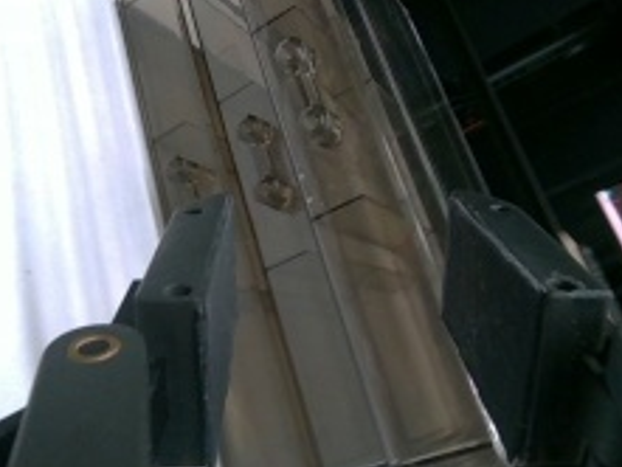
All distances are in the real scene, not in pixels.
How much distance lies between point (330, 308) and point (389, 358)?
0.026 m

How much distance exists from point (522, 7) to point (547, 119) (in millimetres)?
482

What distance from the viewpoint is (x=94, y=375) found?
6.2 cm

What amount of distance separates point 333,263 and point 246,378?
5.1 cm

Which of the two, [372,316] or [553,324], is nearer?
[553,324]

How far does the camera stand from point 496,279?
8.4 centimetres

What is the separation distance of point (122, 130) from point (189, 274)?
18.3 cm

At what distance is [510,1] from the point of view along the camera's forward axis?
1.451 metres

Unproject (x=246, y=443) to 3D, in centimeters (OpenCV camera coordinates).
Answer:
(-2.2, 7.1, 21.0)

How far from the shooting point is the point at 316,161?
212 mm

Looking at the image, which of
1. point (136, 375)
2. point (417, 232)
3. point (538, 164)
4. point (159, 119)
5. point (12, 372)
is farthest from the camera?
point (538, 164)

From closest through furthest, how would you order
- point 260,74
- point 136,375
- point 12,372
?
point 136,375 < point 12,372 < point 260,74

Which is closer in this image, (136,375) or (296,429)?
(136,375)

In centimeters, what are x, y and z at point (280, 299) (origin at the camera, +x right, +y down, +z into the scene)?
(-1.1, 2.3, 21.4)

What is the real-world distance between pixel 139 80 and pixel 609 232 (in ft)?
4.921

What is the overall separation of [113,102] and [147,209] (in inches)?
1.91

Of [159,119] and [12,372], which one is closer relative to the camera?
[12,372]

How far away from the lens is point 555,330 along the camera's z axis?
2.91 inches

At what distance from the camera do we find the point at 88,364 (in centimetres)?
6.3

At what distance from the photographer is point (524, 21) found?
1.441 meters

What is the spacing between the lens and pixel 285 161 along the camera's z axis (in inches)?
8.64

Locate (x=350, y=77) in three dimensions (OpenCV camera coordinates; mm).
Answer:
(13, -54, 210)

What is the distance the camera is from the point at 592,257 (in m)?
1.541
